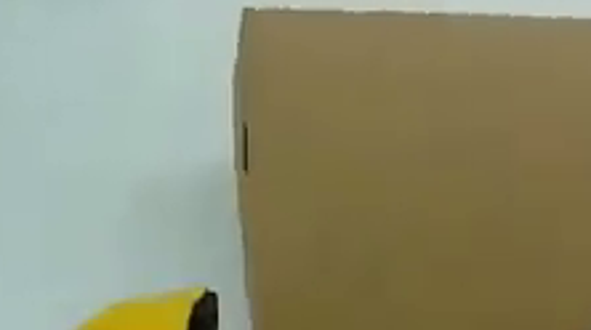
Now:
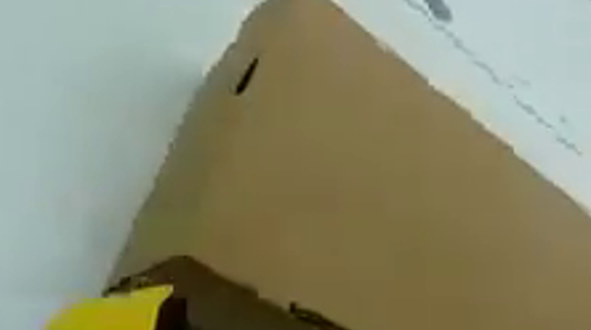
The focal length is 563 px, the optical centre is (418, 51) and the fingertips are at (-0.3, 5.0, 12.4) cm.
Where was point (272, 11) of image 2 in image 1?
[246, 60]
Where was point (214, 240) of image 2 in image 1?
out of view
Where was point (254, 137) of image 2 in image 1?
[284, 207]
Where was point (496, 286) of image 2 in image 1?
out of view
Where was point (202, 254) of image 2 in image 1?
out of view
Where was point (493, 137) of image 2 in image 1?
[547, 19]
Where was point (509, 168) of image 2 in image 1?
[585, 37]
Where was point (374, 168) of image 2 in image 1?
[439, 146]
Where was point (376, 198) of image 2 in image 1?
[460, 176]
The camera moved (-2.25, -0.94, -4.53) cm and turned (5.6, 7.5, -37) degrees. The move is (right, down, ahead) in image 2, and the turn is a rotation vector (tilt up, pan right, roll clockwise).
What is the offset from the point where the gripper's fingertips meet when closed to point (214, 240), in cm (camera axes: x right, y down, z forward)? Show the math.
In image 1: out of view, so can't triangulate
Depth by eye ~ 15.3 cm
Right of the camera ~ -6.1 cm
Down from the camera ~ 5.6 cm
From the fingertips = (right, down, depth) - fingertips = (-6.1, 5.6, 15.3) - (-0.3, 5.0, 12.4) = (-5.8, 0.6, 2.9) cm
Between the fingers? no
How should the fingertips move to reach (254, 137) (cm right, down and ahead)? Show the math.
In image 1: (284, 207)
Lens distortion: small
Without the rotation = (284, 207) rotated by (-5.6, -7.5, 37) degrees = (112, 127)
Parallax in x = 112 - 254 = -142 px
Pixels from centre = 112 - 418 = -306 px
Depth = (focal length * move right - pixels from centre * move ahead) / parallax = (563 * (-2.25) - (-306) * (-4.53)) / (-142) = (-1266.75 - 1386.18) / (-142) = -2652.93 / (-142) = 18.7 cm
Right of the camera ~ -5.7 cm
Down from the camera ~ 2.9 cm
From the fingertips = (right, down, depth) - fingertips = (-5.7, 2.9, 18.7) - (-0.3, 5.0, 12.4) = (-5.4, -2.1, 6.3) cm
Between the fingers? no
